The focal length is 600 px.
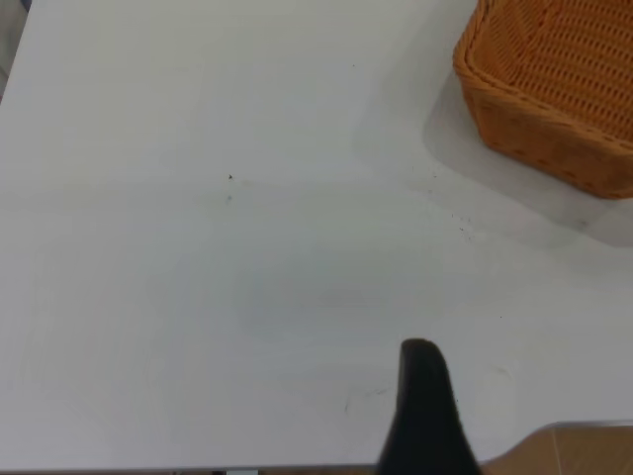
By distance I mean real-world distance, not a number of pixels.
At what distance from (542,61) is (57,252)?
44.5cm

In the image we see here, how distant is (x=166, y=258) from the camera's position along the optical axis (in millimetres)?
478

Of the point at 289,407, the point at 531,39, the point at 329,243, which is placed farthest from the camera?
the point at 531,39

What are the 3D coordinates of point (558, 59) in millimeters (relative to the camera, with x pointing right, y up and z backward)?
(210, 165, -546)

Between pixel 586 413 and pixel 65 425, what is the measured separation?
0.359m

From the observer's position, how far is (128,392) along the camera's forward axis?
43.2cm

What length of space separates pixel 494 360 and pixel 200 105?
330 mm

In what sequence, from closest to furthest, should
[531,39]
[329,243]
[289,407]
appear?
[289,407] → [329,243] → [531,39]

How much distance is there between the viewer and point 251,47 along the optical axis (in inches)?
22.56

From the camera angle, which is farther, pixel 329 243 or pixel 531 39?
pixel 531 39

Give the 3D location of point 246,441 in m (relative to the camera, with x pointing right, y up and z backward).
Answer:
(-0.052, -0.135, -0.416)

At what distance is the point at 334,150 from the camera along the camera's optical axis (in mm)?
520

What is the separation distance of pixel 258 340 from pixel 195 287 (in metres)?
0.066

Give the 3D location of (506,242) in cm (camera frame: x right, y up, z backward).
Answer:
(14.5, 0.1, -47.9)

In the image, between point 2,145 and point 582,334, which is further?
point 2,145

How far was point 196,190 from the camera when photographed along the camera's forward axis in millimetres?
505

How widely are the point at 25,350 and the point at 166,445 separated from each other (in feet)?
0.426

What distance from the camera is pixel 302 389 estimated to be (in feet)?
1.414

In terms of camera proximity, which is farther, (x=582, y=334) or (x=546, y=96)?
(x=546, y=96)

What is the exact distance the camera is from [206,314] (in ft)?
1.500

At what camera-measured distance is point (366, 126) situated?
53.1 centimetres

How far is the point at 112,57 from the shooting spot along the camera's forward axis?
1.869ft

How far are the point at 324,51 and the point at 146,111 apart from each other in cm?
17.2
